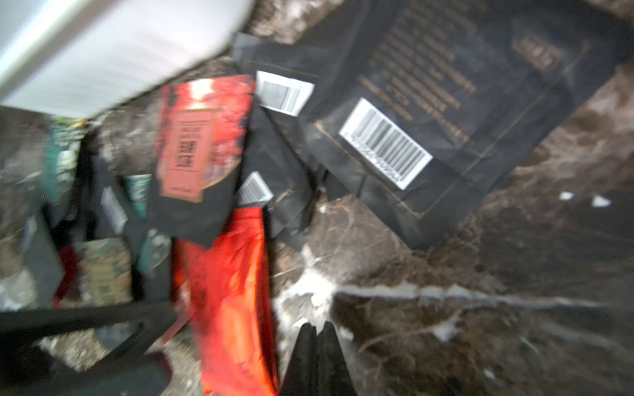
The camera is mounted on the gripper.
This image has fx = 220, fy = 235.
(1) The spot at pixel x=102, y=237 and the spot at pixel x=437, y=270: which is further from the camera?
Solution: The spot at pixel x=102, y=237 is further.
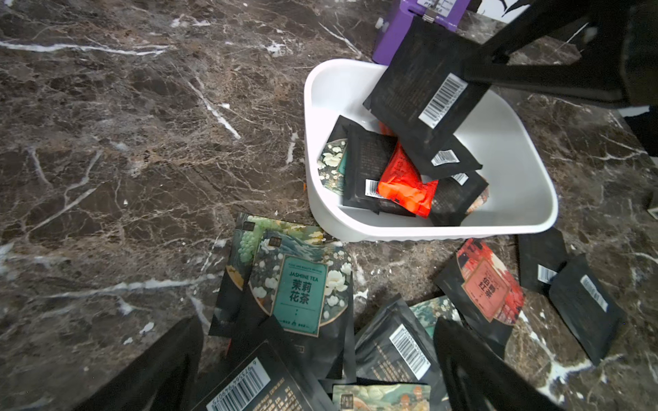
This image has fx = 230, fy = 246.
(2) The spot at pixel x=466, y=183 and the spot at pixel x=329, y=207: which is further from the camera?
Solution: The spot at pixel x=466, y=183 is further.
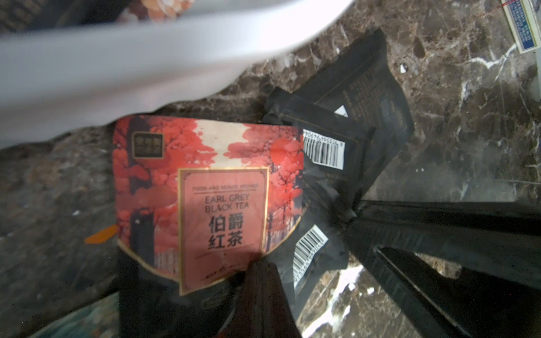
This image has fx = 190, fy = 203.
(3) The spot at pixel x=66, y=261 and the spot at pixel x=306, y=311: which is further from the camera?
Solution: The spot at pixel x=306, y=311 is further.
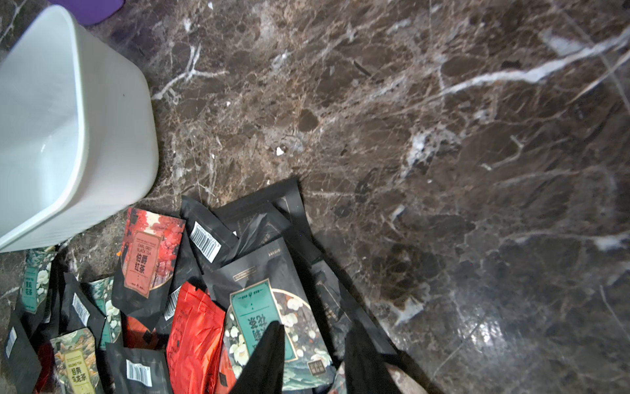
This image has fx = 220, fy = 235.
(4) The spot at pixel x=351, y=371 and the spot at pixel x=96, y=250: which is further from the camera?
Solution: The spot at pixel x=96, y=250 is further.
